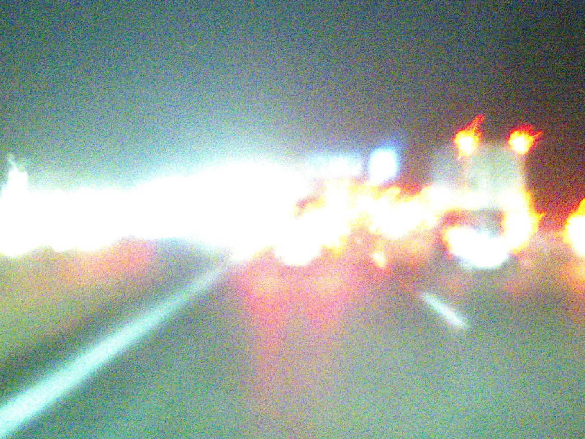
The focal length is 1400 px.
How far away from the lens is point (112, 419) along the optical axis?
32.2 ft

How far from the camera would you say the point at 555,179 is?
185 ft

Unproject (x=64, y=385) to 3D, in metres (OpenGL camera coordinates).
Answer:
(-1.88, -1.36, -11.61)

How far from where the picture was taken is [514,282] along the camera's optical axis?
2759 cm

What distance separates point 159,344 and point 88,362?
1.82 meters

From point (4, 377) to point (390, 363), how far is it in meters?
3.55

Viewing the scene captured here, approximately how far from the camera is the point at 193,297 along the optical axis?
2194 cm

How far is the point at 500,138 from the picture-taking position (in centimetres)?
5659

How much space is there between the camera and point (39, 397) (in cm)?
1093

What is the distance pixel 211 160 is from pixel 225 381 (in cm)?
3952

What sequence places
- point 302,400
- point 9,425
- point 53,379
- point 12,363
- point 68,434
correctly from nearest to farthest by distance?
point 68,434 → point 9,425 → point 302,400 → point 53,379 → point 12,363

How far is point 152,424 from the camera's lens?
960cm

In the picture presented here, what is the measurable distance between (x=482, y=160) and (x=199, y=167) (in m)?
12.2

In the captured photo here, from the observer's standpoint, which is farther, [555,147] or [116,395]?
[555,147]

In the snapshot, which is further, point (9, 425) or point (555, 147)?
point (555, 147)

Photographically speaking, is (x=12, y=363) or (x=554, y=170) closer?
(x=12, y=363)

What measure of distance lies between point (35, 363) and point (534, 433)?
574cm

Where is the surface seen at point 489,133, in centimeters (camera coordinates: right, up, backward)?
(799, 345, -5660)

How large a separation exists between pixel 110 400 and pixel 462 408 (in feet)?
8.86

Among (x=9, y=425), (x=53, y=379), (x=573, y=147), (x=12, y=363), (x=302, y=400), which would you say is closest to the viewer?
(x=9, y=425)

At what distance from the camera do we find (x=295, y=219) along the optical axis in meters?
28.8

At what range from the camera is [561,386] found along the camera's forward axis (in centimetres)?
1178

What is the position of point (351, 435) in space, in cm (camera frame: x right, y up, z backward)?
(37, -134, -876)
